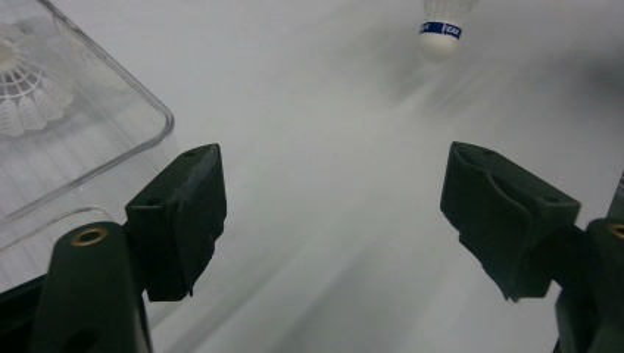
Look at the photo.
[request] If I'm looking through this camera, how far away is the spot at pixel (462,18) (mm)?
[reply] 195 mm, roughly.
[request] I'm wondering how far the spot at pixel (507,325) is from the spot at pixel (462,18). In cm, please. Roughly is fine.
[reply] Just about 18 cm.
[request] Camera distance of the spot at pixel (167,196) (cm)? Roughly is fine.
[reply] Looks like 7 cm.
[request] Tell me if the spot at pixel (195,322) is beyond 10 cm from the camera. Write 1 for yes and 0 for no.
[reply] 1
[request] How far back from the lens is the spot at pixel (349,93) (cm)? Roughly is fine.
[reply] About 25 cm.
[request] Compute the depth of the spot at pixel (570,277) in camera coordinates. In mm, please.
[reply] Approximately 67 mm.
